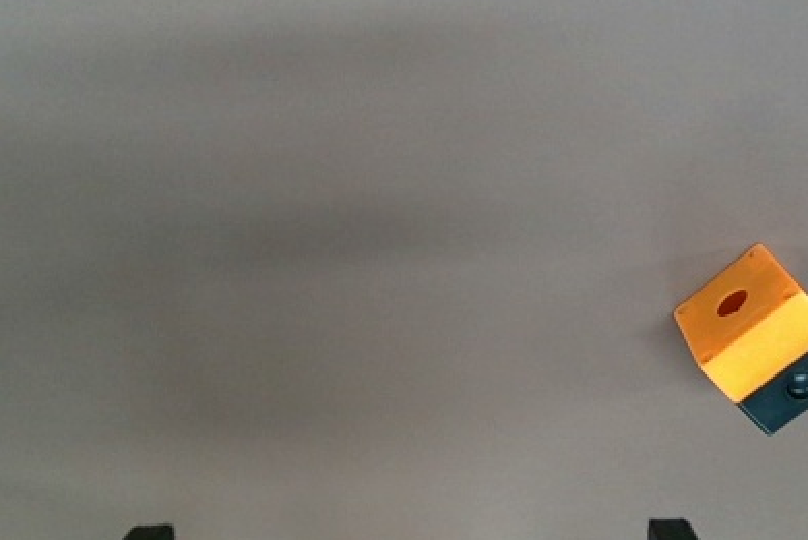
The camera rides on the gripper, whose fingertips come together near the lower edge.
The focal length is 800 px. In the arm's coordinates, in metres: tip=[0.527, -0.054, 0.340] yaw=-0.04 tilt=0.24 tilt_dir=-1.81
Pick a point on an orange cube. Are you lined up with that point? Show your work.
Orange cube: pixel (761, 334)
Spot straight below the gripper: (468, 147)
Offset right in the image ≈ 0.163 m
Offset up in the image ≈ -0.088 m
Image right, in the arm's axes = (cos(yaw), sin(yaw)) = (cos(-0.04), sin(-0.04)) = (0.999, -0.040)
Image up, in the arm's axes = (-sin(yaw), cos(yaw)) = (0.040, 0.999)
Move = offset right * image right + offset up * image up = 0.163 * (0.999, -0.040) + (-0.088) * (0.040, 0.999) = (0.159, -0.094) m
Target = tip + move = (0.527, -0.054) + (0.159, -0.094) = (0.686, -0.148) m
Length of the move = sqrt(0.159^2 + (-0.094)^2) = 0.185 m
Lined up (within 0.02 m)? 0.185 >= 0.02, so no
